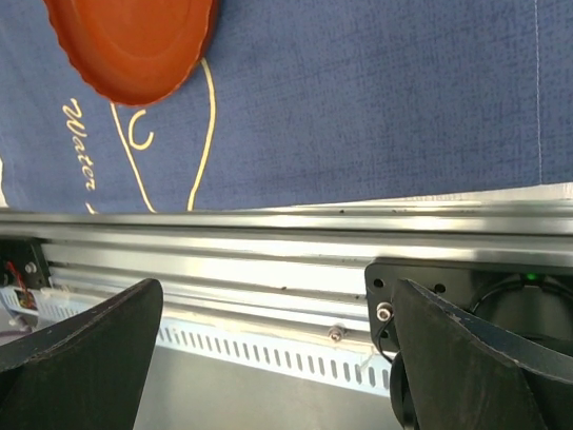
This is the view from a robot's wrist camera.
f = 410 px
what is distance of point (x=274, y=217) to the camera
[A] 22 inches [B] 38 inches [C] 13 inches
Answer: [C]
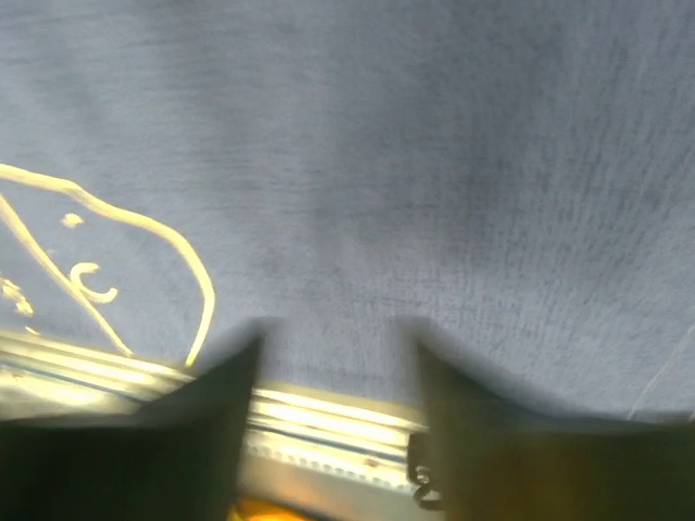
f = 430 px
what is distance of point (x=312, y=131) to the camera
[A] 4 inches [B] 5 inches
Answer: [B]
